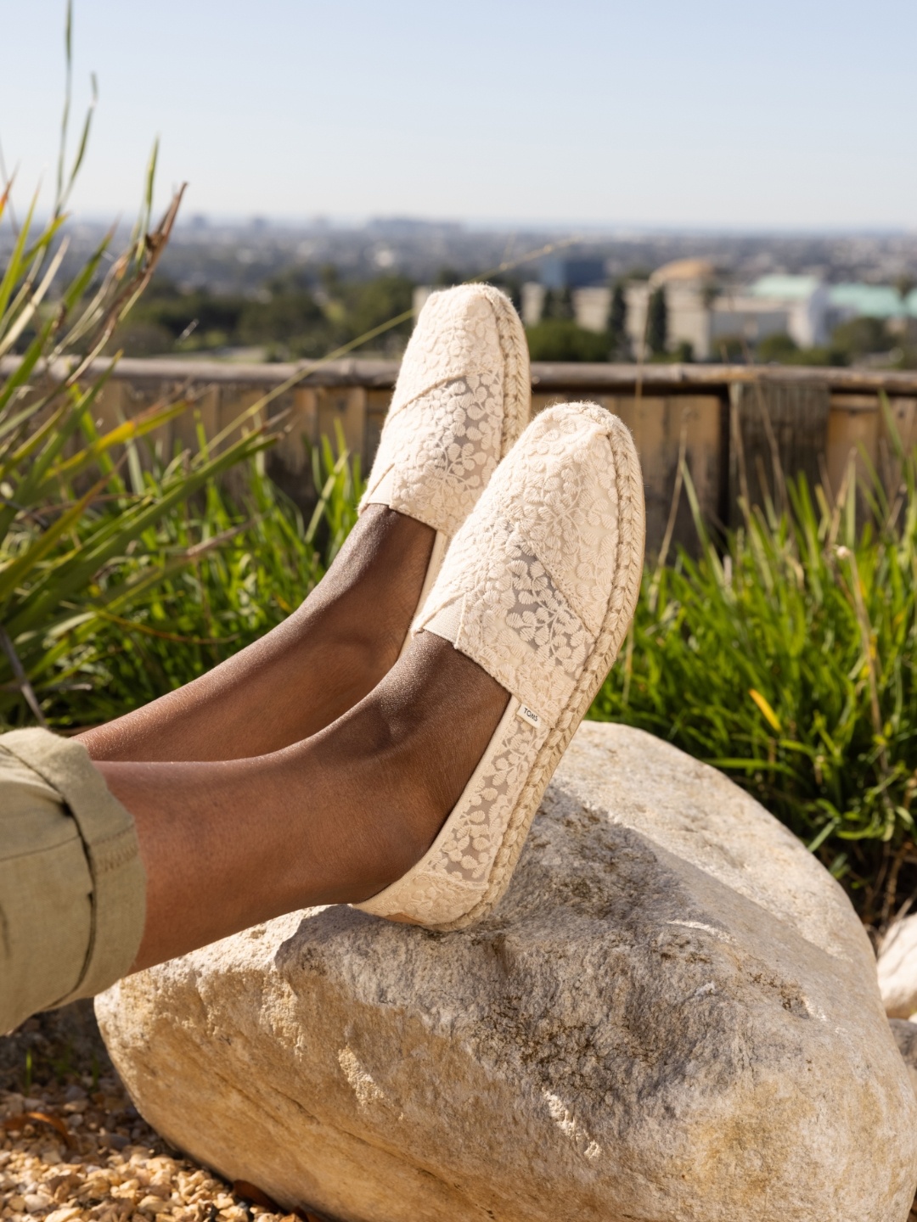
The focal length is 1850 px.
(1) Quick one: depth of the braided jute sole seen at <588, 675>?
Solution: Approximately 85.7 cm.
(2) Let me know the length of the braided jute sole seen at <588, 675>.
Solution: Approximately 24.0 cm.
